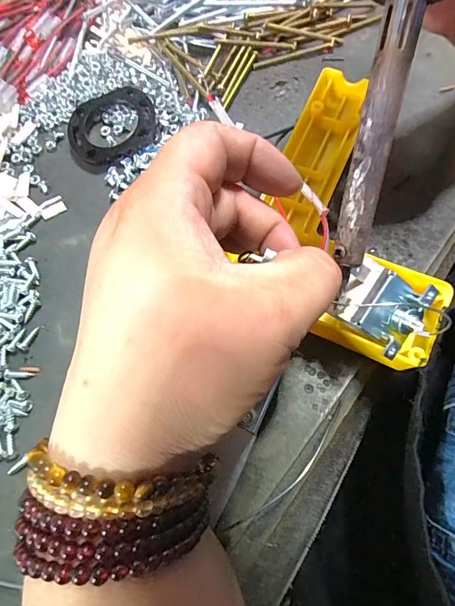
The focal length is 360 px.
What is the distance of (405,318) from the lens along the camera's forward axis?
0.509ft

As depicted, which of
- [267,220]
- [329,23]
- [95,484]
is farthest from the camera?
[329,23]

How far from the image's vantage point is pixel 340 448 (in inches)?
7.29

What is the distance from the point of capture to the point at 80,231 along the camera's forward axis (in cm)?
22.1

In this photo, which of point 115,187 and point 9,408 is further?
point 115,187

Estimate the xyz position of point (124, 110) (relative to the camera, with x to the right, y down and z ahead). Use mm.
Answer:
(-69, -128, 242)

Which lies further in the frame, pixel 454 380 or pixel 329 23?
pixel 329 23

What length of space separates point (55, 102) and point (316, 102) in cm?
17.8

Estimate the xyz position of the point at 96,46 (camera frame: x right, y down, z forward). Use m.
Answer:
(-0.095, -0.186, 0.264)

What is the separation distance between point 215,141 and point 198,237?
4.0 cm

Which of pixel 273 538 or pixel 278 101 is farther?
pixel 278 101

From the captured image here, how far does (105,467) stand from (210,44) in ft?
0.926

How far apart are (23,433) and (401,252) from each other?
222mm

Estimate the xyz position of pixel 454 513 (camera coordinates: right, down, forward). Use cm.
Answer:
(8.8, 8.2, 14.2)

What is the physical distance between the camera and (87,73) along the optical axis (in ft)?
0.842

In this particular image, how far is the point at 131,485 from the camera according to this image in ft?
0.282

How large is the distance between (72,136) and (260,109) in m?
0.123

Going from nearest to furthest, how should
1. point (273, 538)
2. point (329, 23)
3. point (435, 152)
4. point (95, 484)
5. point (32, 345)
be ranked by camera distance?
point (95, 484) → point (273, 538) → point (32, 345) → point (435, 152) → point (329, 23)

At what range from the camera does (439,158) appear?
22.6 centimetres

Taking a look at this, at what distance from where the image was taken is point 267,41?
251mm

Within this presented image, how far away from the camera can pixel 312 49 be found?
25.2 centimetres

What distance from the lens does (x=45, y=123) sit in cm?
24.9

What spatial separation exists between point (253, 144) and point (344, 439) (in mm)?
148
